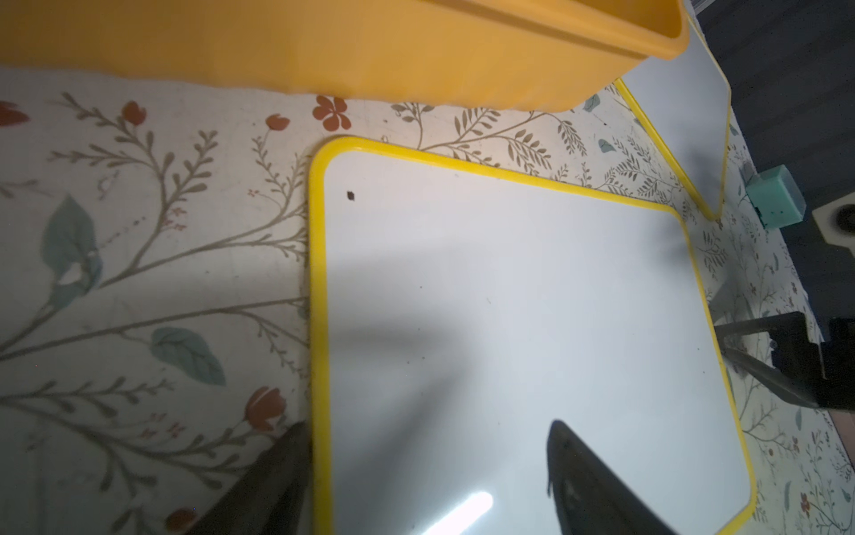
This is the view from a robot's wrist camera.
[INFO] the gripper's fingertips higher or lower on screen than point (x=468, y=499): Higher
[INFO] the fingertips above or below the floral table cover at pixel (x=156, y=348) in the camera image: Below
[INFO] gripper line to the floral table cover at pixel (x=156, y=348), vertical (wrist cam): Up 0.03 m
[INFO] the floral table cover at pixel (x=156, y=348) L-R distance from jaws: Left 0.08 m
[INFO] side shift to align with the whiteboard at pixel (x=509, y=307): Right 0.04 m
